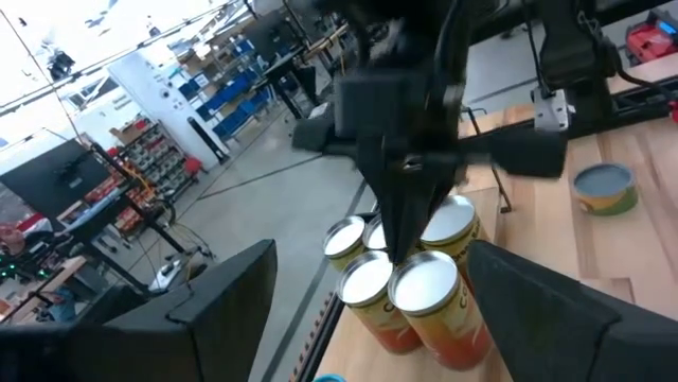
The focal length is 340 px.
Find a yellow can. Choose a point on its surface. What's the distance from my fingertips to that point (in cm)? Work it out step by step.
Where the fingertips would meet: pixel (373, 254), depth ≈ 11.0 cm
Yellow can: pixel (342, 244), depth ≈ 42.6 cm
Forward = object depth - fingertip depth = 42.6 - 11.0 = 31.6 cm
Right of the fingertips ≈ -0.9 cm
Down from the fingertips ≈ 4.3 cm
Total distance = √(forward² + right² + down²) = √(31.6² + (-0.9)² + 4.3²) = 31.9 cm
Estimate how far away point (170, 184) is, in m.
5.026
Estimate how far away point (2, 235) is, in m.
2.586
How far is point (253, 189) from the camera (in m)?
4.276
